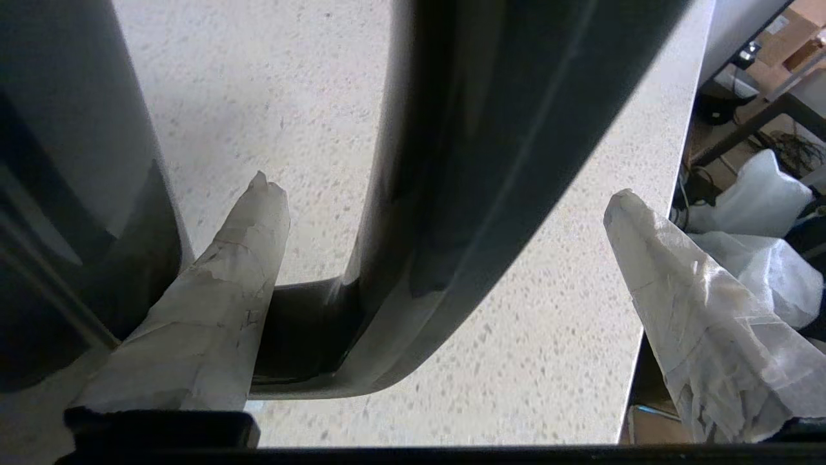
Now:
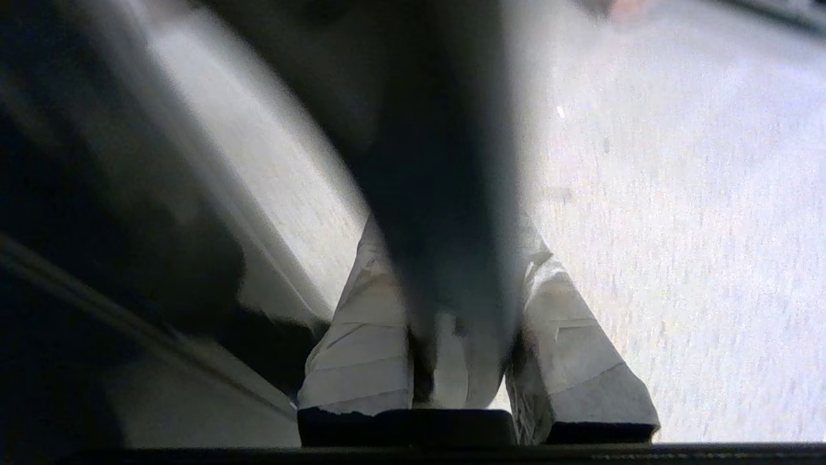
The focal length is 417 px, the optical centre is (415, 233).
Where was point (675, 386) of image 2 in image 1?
[542, 256]
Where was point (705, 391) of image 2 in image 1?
[567, 260]
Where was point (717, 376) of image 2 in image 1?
[578, 246]
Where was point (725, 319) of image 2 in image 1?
[586, 196]
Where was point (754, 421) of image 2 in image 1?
[606, 282]
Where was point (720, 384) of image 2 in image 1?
[580, 253]
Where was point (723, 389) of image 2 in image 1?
[582, 257]
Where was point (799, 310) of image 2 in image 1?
[644, 189]
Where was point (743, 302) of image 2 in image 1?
[601, 182]
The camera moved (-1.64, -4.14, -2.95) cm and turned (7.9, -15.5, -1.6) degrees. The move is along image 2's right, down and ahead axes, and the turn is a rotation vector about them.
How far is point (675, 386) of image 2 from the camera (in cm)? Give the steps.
In image 1: (542, 256)
Lens distortion: small
Corrected for the turn = (542, 256) rotated by (-7.9, 15.5, 1.6) degrees = (683, 328)
Parallax in y = 328 - 386 = -58 px
Pixels from centre = 328 - 233 = 95 px
Depth = (focal length * move down - pixels from centre * move ahead) / parallax = (417 * (-4.14) - 95 * (-2.95)) / (-58) = (-1726.38 - (-280.25)) / (-58) = -1446.13 / (-58) = 24.9 cm
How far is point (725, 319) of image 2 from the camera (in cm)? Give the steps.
In image 1: (586, 196)
Lens distortion: small
Corrected for the turn = (586, 196) rotated by (-7.9, 15.5, 1.6) degrees = (738, 260)
Parallax in y = 260 - 319 = -59 px
Pixels from centre = 260 - 233 = 27 px
Depth = (focal length * move down - pixels from centre * move ahead) / parallax = (417 * (-4.14) - 27 * (-2.95)) / (-59) = (-1726.38 - (-79.65)) / (-59) = -1646.73 / (-59) = 27.9 cm
